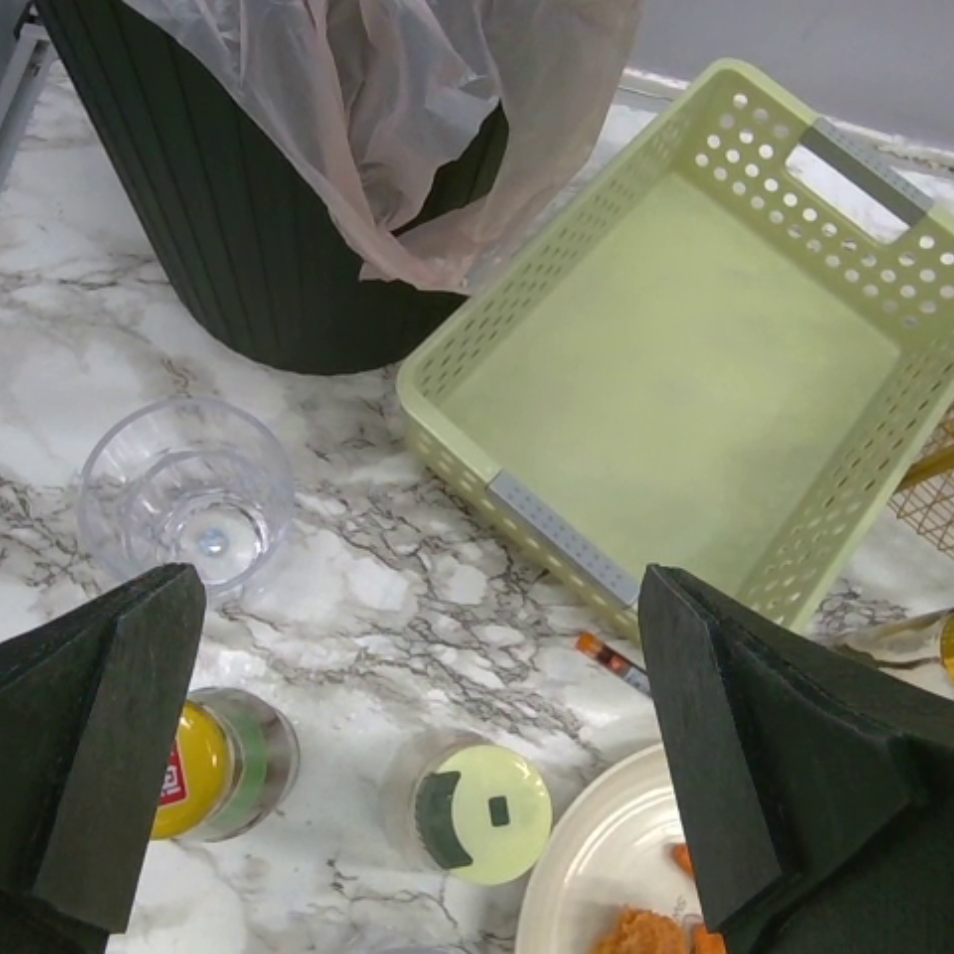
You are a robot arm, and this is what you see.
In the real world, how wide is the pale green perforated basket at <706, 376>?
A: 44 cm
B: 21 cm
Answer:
B
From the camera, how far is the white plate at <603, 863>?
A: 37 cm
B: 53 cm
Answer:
A
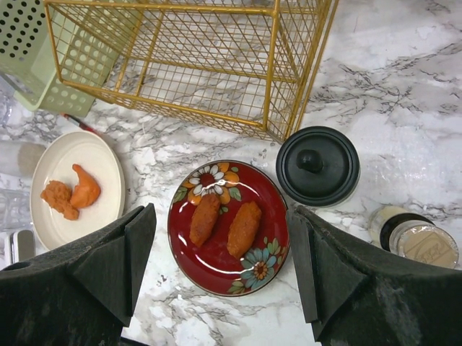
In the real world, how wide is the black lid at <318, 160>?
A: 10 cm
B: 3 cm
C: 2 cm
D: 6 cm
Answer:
D
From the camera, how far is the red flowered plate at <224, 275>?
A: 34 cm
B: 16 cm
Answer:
A
